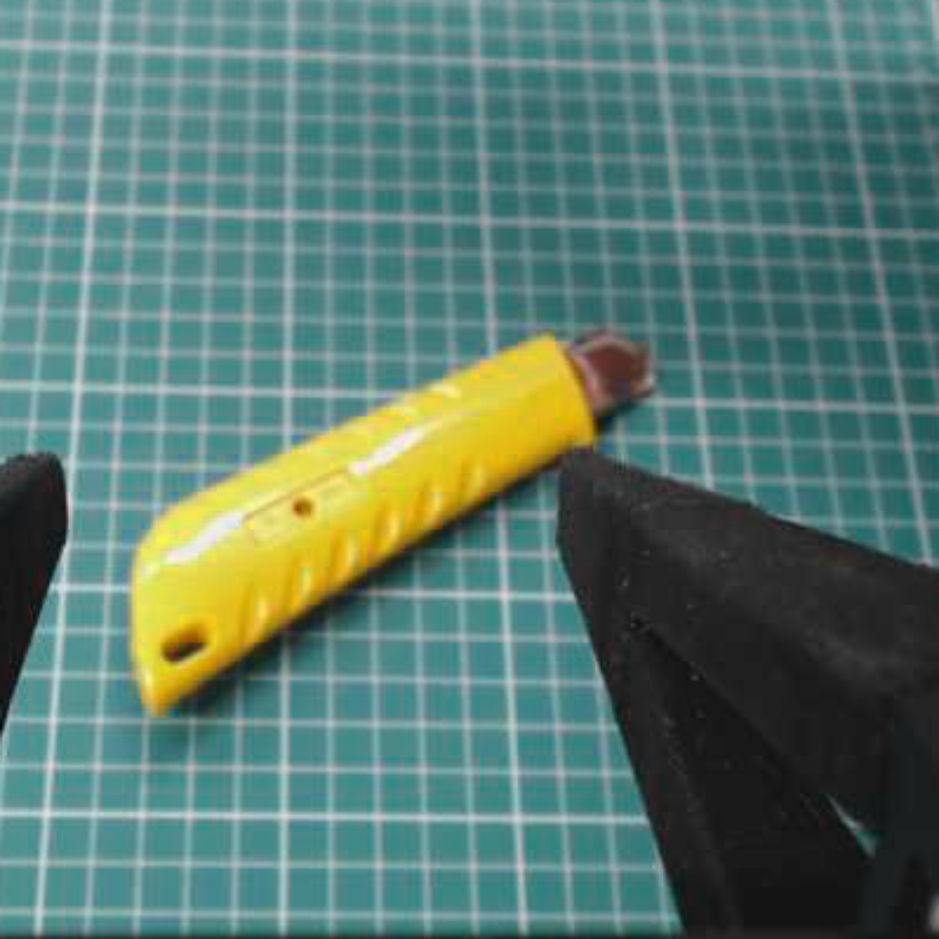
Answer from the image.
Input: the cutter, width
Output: Around 1.2 inches across.
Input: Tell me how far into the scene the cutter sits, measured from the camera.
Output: The camera is 12.7 inches from the cutter.
